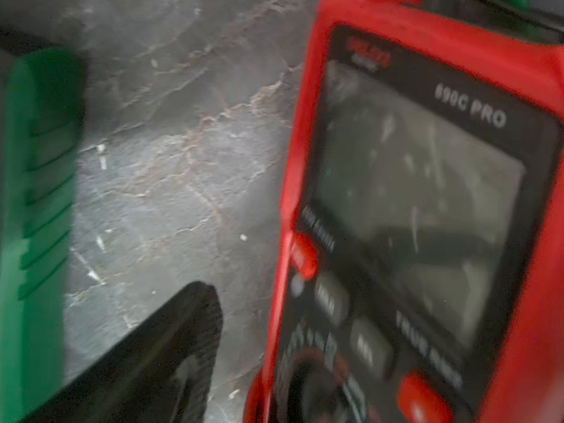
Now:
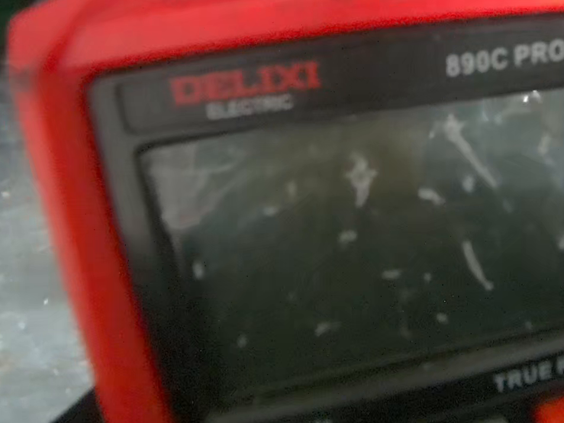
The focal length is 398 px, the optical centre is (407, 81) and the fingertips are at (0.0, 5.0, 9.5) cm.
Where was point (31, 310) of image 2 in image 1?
[147, 300]
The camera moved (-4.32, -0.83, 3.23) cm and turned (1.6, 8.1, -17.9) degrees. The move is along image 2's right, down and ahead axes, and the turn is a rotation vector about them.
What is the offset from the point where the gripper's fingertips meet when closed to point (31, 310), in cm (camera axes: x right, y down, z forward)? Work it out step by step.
Same point in image 1: (147, 300)
Lens distortion: small, but non-square pixels can throw off triangulation
Estimated depth: about 9.5 cm
Right of the camera: about -9.0 cm
Down from the camera: about 5.2 cm
From the fingertips = (right, down, depth) - fingertips = (-9.0, 5.2, 9.5) - (0.0, 5.0, 9.5) = (-9.0, 0.2, 0.0) cm
Is that point where the fingertips would close? no
